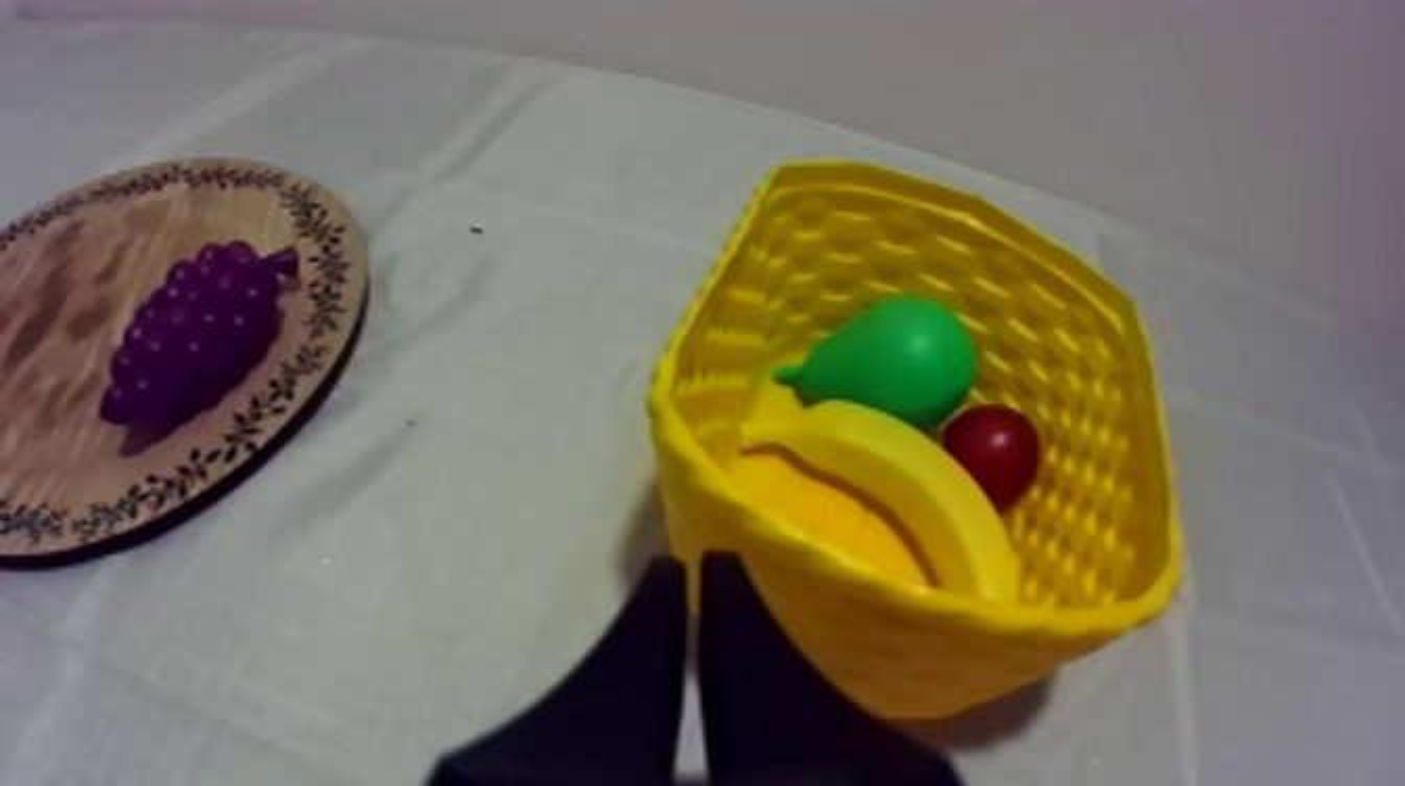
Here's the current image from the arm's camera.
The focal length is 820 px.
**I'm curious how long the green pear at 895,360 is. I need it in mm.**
72 mm

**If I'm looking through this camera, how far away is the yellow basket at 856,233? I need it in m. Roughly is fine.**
0.37 m

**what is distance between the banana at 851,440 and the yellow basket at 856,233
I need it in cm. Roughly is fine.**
10 cm

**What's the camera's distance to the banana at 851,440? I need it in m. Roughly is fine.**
0.34 m

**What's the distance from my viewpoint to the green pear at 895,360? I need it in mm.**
350 mm

